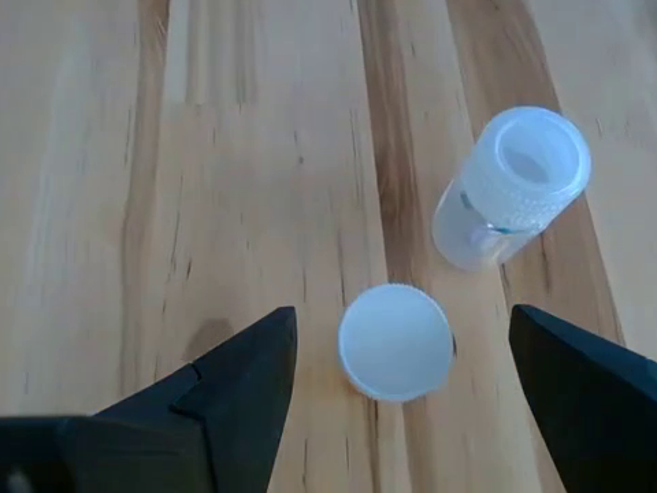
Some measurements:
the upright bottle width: 26 mm.
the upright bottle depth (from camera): 100 mm.
